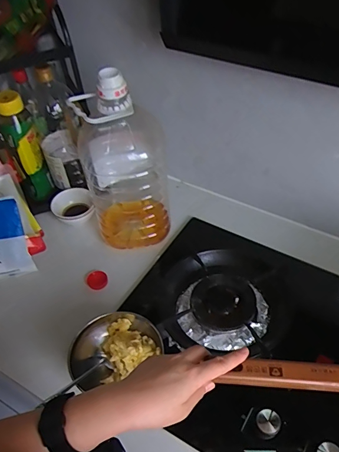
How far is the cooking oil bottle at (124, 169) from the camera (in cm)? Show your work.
Opposite edges: (103, 67), (144, 247)
True span ≈ 35.6 cm
Span in the image = √((144 − 103)² + (247 − 67)²) = 185 px
Focal length ≈ 380 px
Depth = focal length × true span ÷ span in the image = 380 × 35.6 ÷ 185 = 73.1 cm
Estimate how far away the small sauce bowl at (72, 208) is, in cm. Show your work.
Opposite edges: (50, 205), (93, 205)
True span ≈ 10.2 cm
Span in the image = 93 − 50 = 43 px
Depth = focal length × true span ÷ span in the image = 380 × 10.2 ÷ 43 = 90.1 cm
